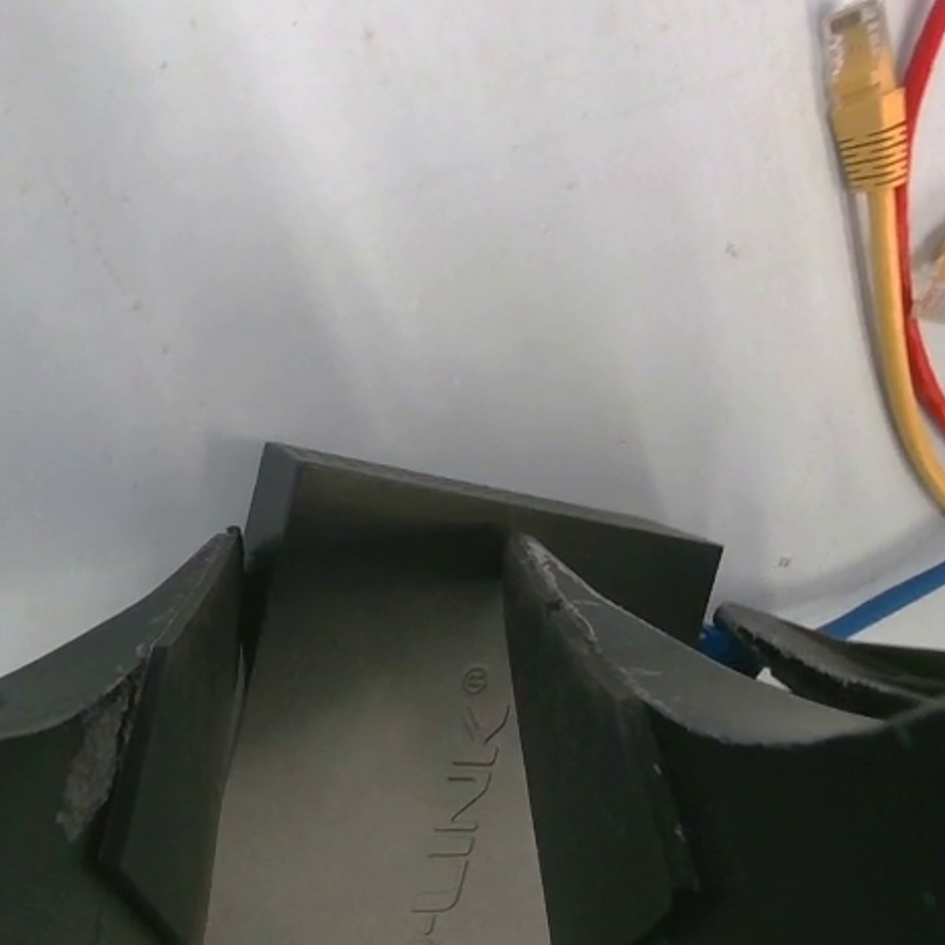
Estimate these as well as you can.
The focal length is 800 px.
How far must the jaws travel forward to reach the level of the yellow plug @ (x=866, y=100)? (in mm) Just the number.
103
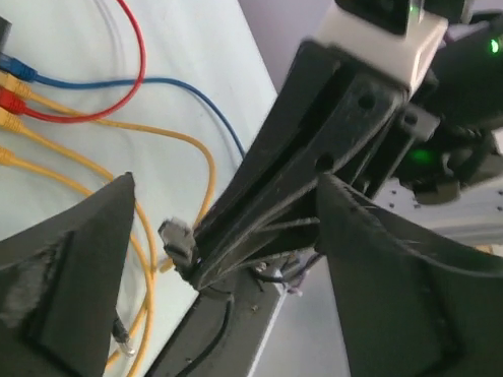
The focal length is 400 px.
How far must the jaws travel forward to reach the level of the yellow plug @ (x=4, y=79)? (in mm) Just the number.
142
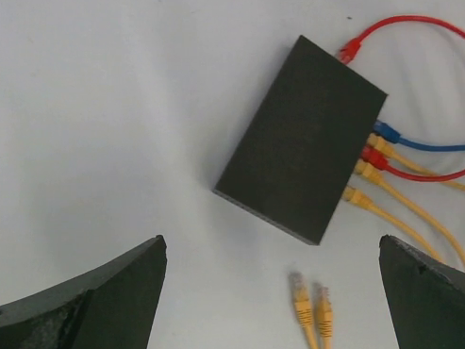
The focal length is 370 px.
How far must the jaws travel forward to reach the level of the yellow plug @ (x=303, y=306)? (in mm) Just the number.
50
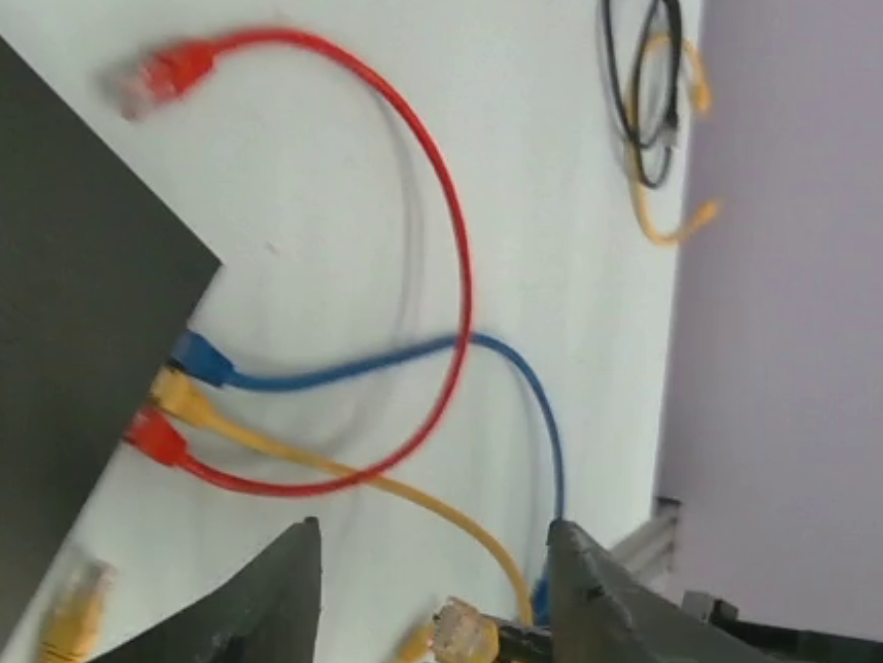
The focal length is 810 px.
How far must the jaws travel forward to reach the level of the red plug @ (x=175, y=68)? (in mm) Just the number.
172
